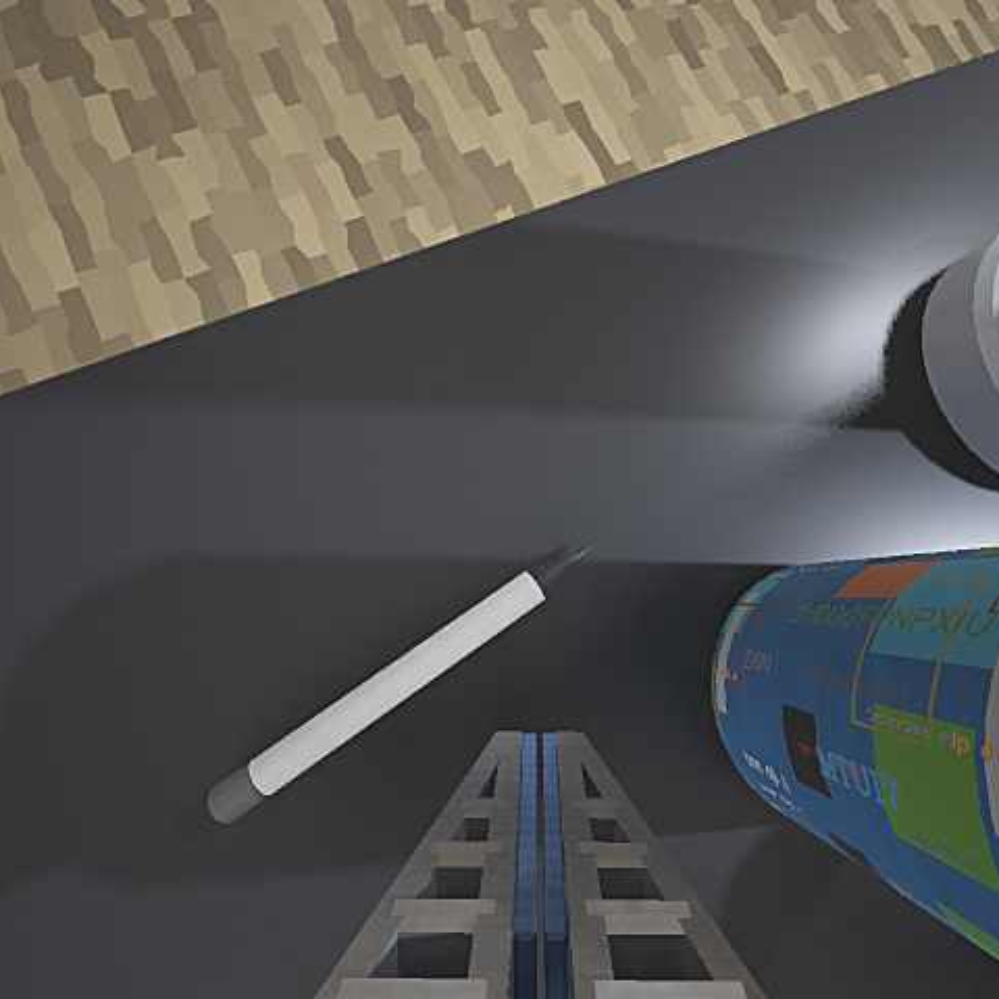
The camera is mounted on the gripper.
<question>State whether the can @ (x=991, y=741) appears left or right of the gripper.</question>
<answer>Easy: right.</answer>
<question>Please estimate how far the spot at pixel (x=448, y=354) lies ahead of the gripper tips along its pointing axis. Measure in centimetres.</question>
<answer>6.7 cm.</answer>
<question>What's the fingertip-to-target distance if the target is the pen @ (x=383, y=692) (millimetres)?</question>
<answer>It's 45 mm.</answer>
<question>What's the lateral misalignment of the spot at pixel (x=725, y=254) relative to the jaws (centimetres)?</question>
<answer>5.9 cm right, roughly.</answer>
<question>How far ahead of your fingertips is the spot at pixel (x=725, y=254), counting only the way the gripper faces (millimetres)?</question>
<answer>About 92 mm along the axis.</answer>
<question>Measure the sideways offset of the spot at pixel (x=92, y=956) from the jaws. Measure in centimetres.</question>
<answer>About 9.4 cm left, I think.</answer>
